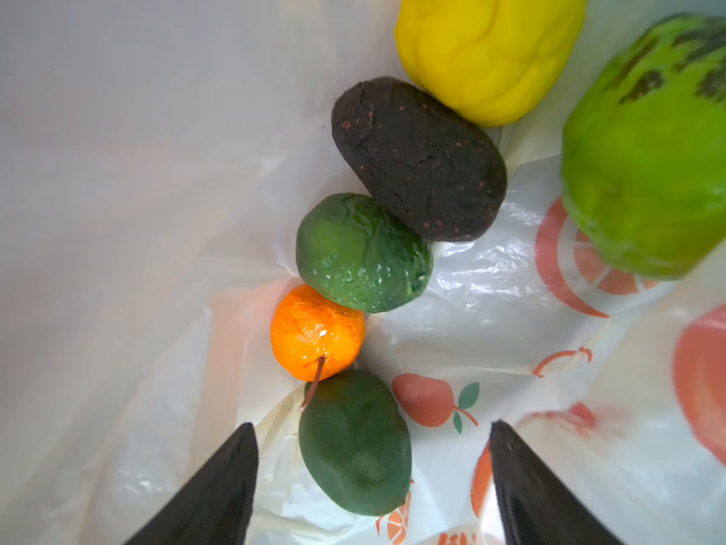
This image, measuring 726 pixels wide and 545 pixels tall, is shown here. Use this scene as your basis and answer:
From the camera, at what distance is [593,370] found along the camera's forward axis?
0.520 feet

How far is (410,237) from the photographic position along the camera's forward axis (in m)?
0.153

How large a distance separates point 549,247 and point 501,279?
28mm

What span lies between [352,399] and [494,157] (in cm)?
14.8

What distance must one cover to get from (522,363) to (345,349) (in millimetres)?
104

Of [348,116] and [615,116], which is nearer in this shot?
[615,116]

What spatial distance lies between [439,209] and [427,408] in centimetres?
14.3

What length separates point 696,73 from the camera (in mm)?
83

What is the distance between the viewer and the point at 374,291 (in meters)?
0.152

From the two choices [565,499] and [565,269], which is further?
[565,269]

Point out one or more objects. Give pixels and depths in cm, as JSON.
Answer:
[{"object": "dark avocado", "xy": [418, 160], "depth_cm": 12.1}, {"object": "wrinkled green fruit", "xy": [361, 252], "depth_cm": 14.7}, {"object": "large light green fruit", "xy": [687, 151], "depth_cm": 8.3}, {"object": "lumpy yellow fruit", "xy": [488, 51], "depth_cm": 10.1}, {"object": "dark green fruit", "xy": [355, 443], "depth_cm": 17.7}]

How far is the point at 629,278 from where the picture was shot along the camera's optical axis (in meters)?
0.141

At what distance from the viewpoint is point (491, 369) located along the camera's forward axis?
18.4cm

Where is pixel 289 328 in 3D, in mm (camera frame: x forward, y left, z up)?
(185, 43, -31)

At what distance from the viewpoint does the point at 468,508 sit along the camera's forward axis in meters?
0.215

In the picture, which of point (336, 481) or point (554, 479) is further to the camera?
point (336, 481)

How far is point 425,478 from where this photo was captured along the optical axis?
227 millimetres

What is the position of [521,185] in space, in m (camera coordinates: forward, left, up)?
(0.153, -0.082, 0.042)
